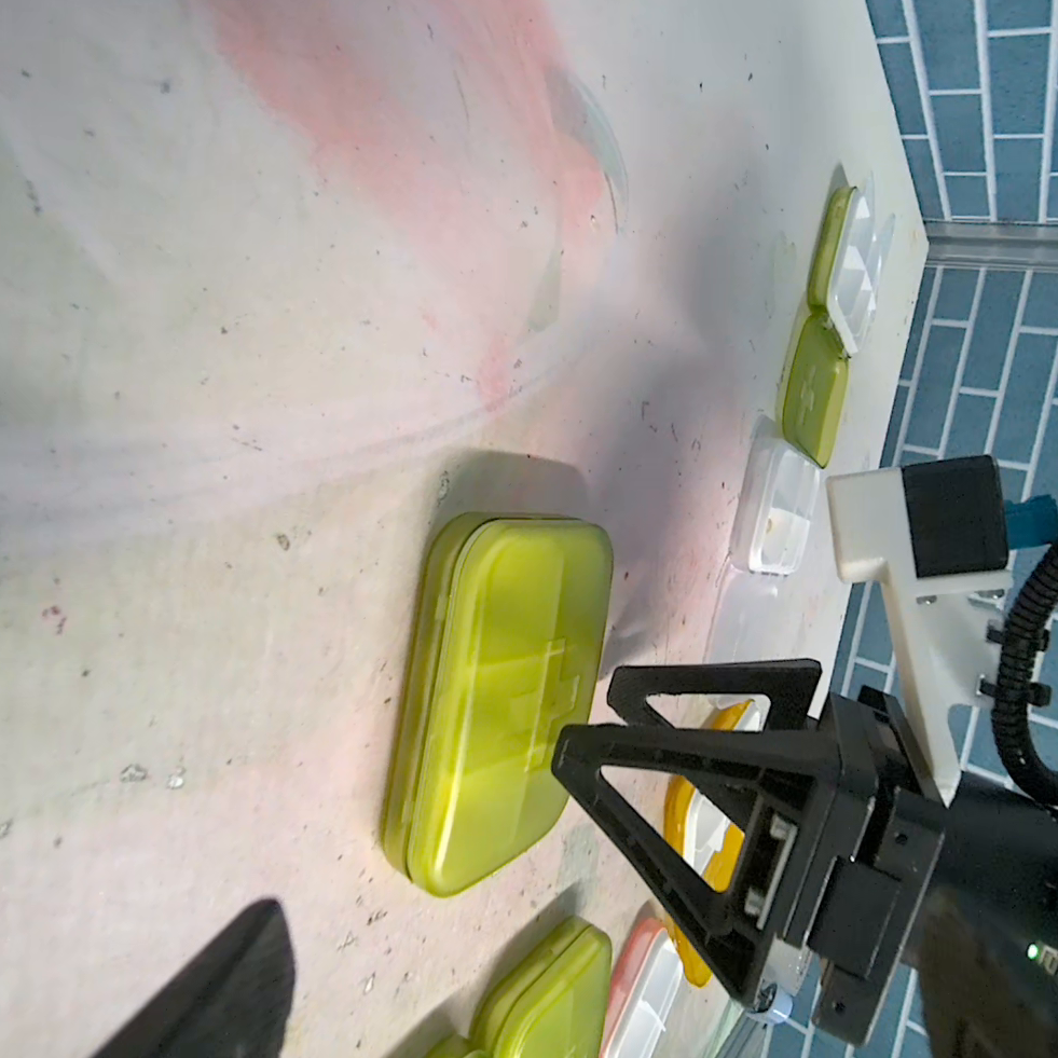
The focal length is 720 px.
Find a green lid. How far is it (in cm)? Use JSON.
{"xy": [510, 629], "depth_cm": 19.9}
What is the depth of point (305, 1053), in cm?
18.9
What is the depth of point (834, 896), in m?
0.170
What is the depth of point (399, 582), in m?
0.184
